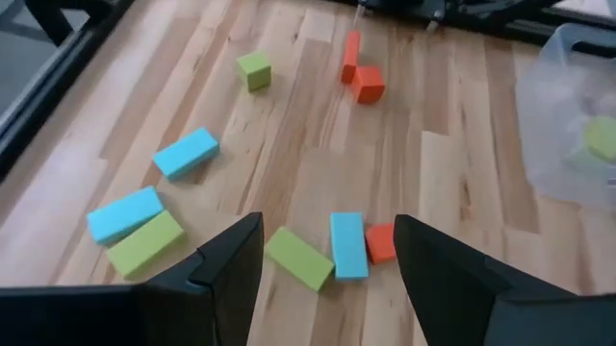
My camera shows the green block located at (299, 259); should I move up or down in this frame to point straight at it?
Down

I need to line up with the green block located at (299, 259). How far sideways?
Left 0.020 m

The green block located at (299, 259): how far in front of the fingers, along the direction the hand points?
0.141 m

